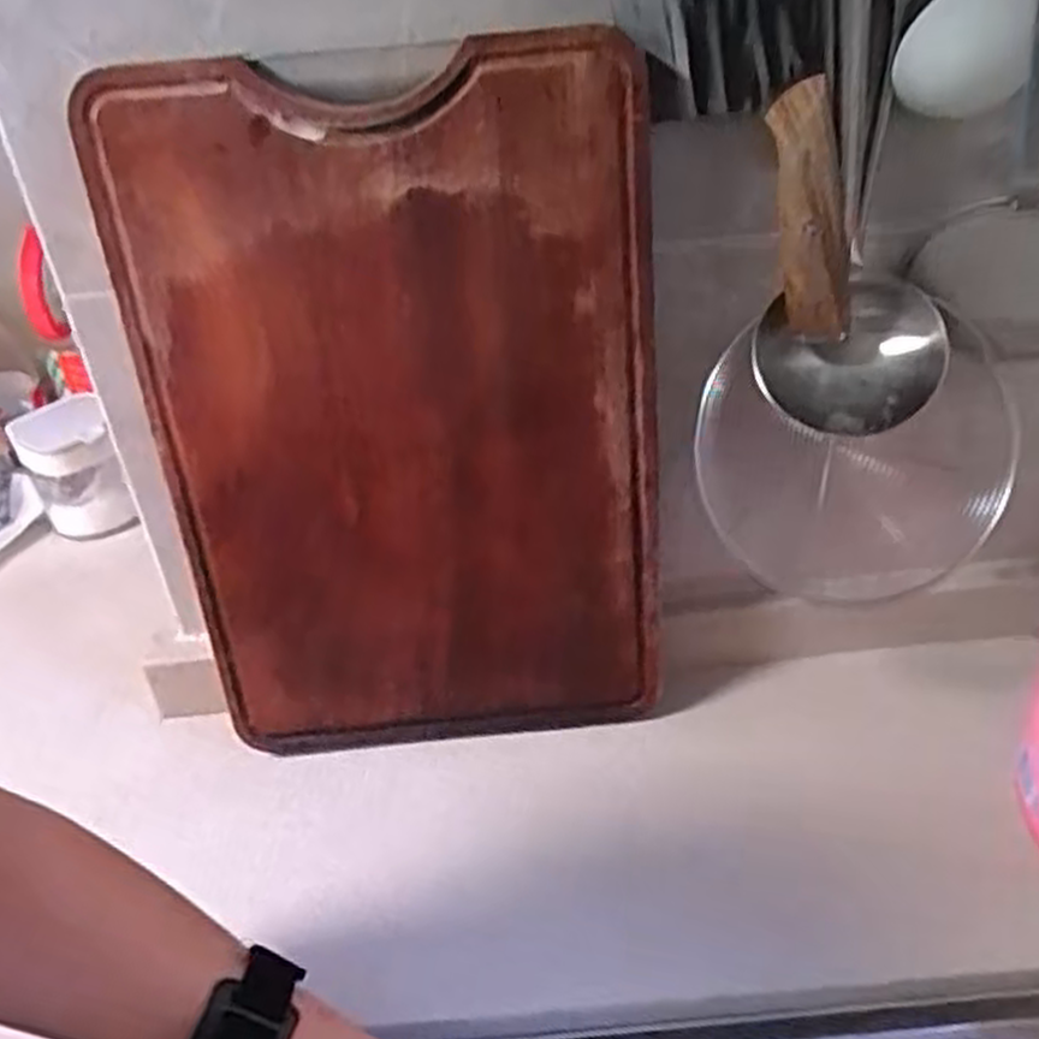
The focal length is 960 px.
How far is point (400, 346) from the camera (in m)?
0.507
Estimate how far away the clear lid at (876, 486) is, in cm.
58.0
